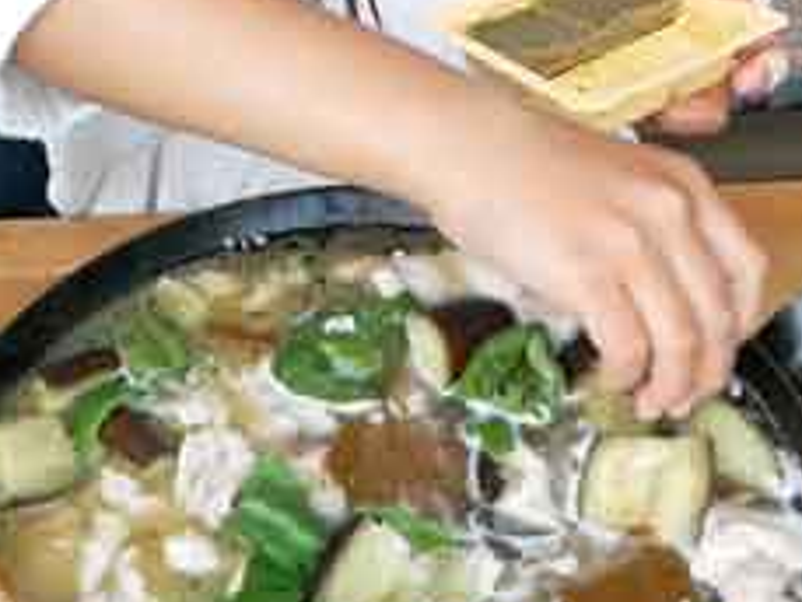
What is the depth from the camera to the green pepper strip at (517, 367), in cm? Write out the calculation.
Opposite edges: (452, 385), (568, 384)
Physical span across the view ≈ 5.4 cm
Apparent span = √((568 − 452)² + (385 − 384)²) = 116 px
Focal length ≈ 1850 px
Distance = focal length × physical span ÷ apparent span = 1850 × 5.4 ÷ 116 = 86.1 cm
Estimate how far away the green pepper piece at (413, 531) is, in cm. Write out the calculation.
Opposite edges: (364, 518), (462, 542)
Physical span across the view ≈ 4.5 cm
Apparent span = √((462 − 364)² + (542 − 518)²) = 101 px
Distance = focal length × physical span ÷ apparent span = 1850 × 4.5 ÷ 101 = 82.4 cm
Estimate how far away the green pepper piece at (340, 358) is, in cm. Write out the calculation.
Opposite edges: (273, 351), (408, 351)
Physical span across the view ≈ 6.4 cm
Apparent span = 408 − 273 = 135 px
Distance = focal length × physical span ÷ apparent span = 1850 × 6.4 ÷ 135 = 87.7 cm
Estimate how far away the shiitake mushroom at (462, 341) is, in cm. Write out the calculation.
Opposite edges: (442, 344), (515, 312)
Physical span across the view ≈ 3.8 cm
Apparent span = √((515 − 442)² + (344 − 312)²) = 80 px
Distance = focal length × physical span ÷ apparent span = 1850 × 3.8 ÷ 80 = 87.9 cm
